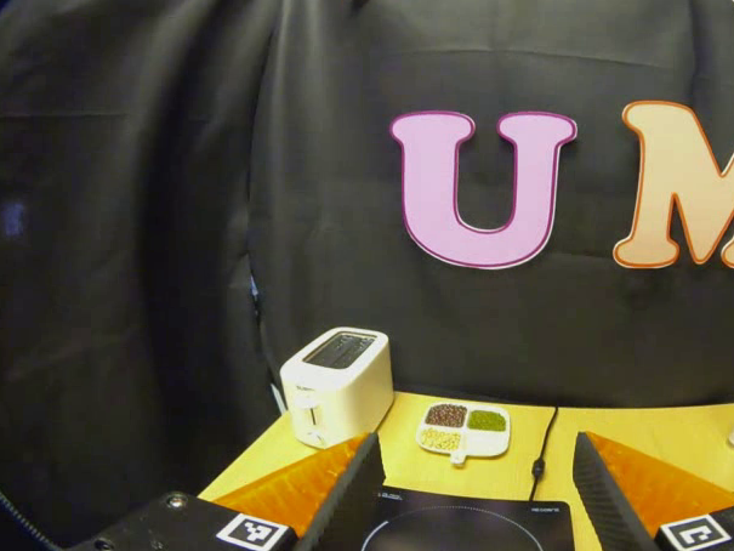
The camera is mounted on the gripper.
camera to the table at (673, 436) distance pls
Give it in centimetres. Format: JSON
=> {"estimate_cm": 46.8}
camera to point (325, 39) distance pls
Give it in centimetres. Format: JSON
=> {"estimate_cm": 68.4}
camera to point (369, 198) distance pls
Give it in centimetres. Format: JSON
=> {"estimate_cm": 71.3}
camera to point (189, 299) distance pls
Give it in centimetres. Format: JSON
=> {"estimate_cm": 74.3}
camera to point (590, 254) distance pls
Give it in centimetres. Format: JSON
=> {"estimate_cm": 54.8}
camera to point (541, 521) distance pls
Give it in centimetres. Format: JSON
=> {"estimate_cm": 33.9}
